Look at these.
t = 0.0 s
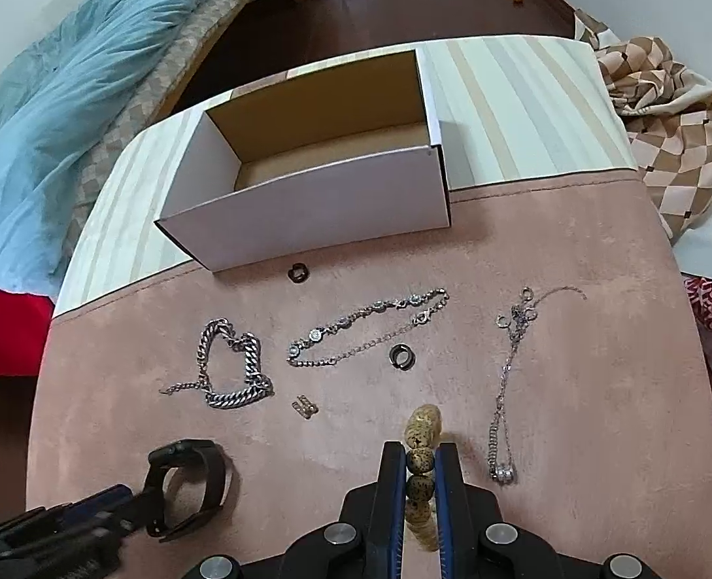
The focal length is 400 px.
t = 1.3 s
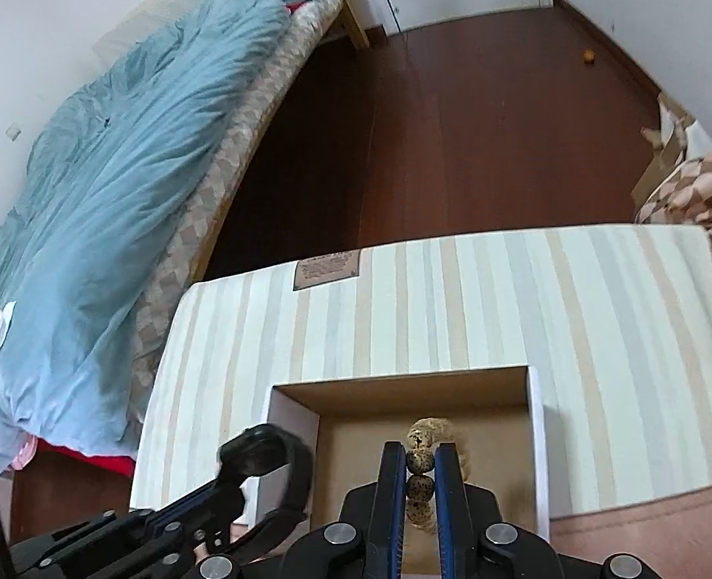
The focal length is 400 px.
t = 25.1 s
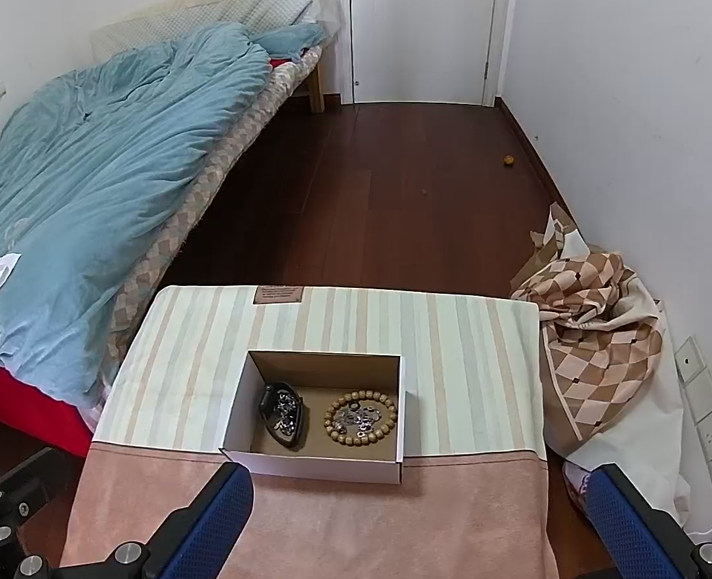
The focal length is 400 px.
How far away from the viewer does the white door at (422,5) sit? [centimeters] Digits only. 185.9
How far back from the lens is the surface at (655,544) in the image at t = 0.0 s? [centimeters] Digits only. 13.0
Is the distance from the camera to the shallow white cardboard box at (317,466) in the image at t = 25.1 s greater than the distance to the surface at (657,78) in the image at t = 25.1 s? no
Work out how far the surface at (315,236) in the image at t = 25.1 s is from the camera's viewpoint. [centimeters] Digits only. 143.0
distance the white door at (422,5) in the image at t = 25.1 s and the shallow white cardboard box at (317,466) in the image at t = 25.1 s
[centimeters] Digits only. 236.4
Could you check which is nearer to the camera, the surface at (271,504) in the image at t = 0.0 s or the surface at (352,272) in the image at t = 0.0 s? surface at (271,504) in the image at t = 0.0 s
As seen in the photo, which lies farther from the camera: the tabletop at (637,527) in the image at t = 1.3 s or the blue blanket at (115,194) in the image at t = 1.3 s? blue blanket
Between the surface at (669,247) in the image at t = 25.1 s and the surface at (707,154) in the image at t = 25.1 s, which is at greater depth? surface at (669,247) in the image at t = 25.1 s
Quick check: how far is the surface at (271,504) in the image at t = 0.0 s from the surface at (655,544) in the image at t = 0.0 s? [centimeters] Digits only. 21.3
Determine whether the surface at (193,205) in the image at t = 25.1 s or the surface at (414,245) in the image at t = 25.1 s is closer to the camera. surface at (193,205) in the image at t = 25.1 s
